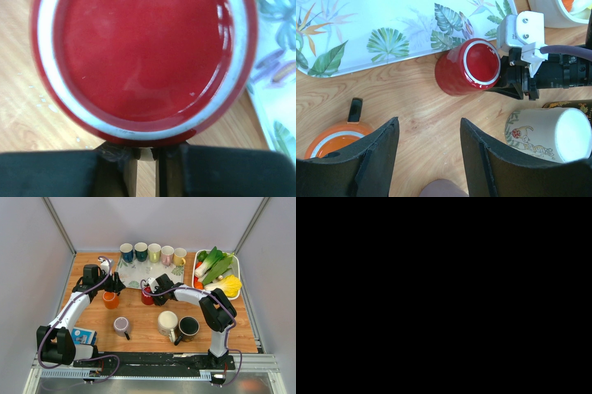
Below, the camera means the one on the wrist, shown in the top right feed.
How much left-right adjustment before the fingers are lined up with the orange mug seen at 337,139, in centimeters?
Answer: left: 10.0 cm
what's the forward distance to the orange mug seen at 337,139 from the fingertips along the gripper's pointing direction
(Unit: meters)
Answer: approx. 0.007 m
